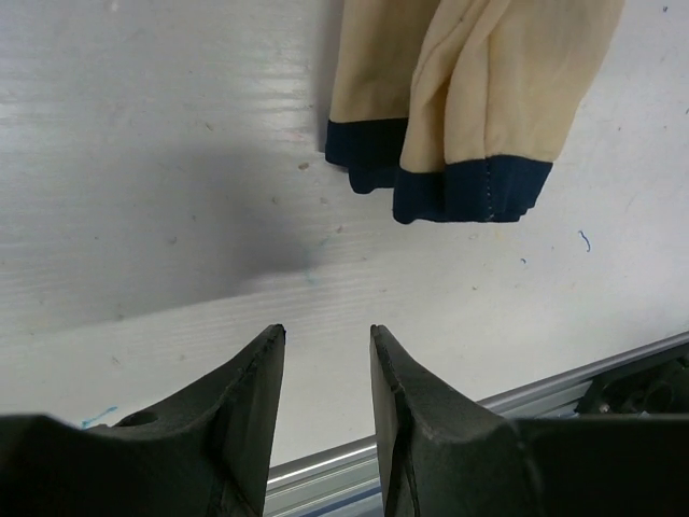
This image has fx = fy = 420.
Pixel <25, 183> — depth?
About 11 cm.

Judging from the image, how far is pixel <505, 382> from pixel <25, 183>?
It comes to 30 cm.

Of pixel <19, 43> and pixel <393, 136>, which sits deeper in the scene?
Pixel <393, 136>, by depth.

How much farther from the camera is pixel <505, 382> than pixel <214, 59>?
Around 19 cm deeper.

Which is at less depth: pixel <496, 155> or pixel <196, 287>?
Pixel <496, 155> sits closer.

